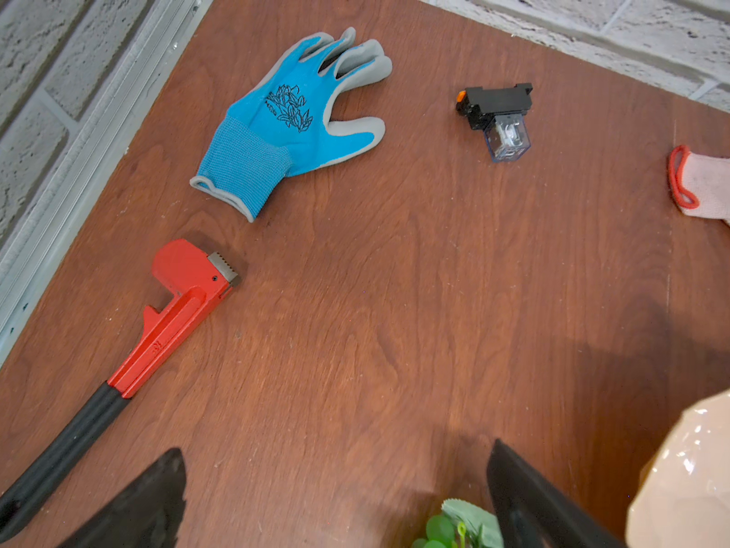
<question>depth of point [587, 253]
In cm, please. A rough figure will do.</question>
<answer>32 centimetres</answer>
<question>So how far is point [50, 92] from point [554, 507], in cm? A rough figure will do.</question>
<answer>44 centimetres</answer>
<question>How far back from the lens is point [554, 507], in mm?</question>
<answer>71 millimetres</answer>
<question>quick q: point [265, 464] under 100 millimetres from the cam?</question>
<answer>no</answer>
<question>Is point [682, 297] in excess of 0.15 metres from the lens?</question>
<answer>yes</answer>
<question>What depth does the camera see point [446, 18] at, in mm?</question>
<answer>378 millimetres</answer>
